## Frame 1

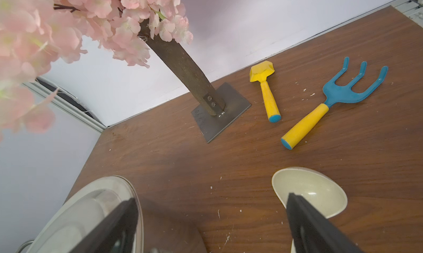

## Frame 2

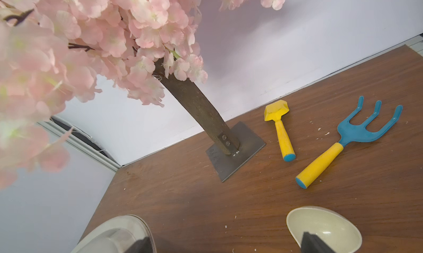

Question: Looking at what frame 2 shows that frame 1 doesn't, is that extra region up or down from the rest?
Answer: Up.

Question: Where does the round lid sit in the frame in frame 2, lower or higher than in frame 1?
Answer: Lower.

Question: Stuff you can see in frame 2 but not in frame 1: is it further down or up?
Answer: Up.

